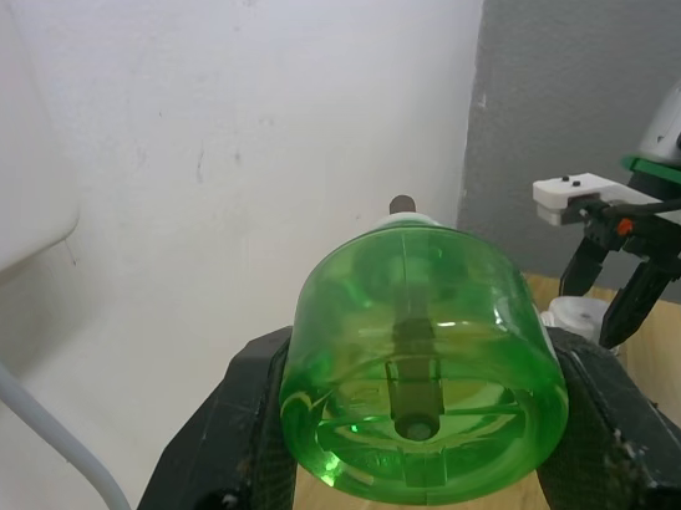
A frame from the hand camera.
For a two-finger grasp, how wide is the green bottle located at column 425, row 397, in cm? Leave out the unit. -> 4.0
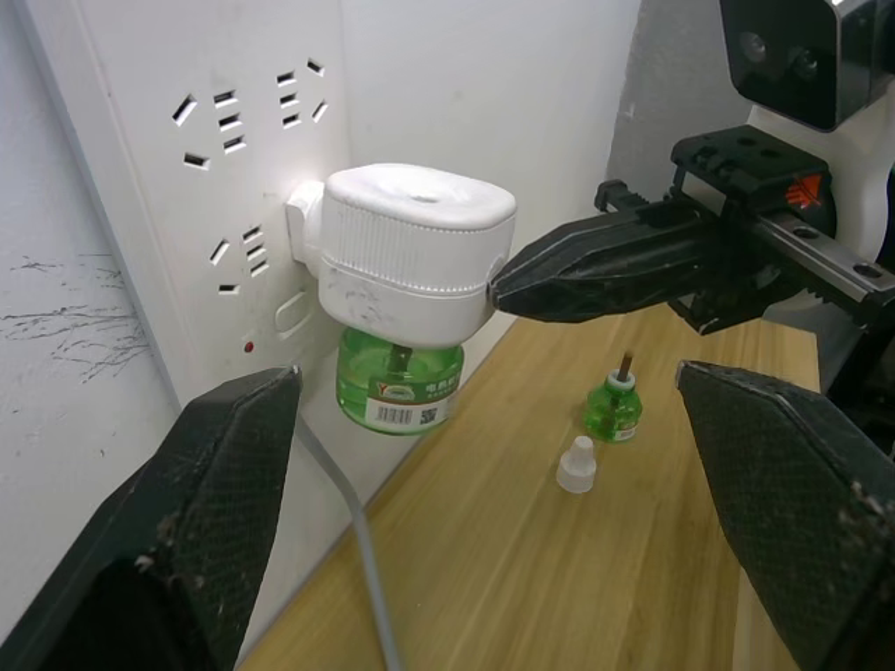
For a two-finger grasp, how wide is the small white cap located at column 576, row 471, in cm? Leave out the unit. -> 2.4
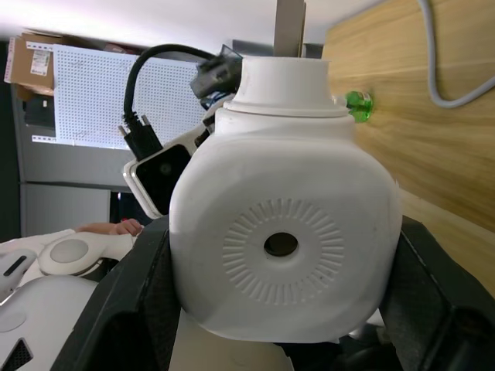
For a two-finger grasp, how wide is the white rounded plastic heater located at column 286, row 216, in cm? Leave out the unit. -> 5.4
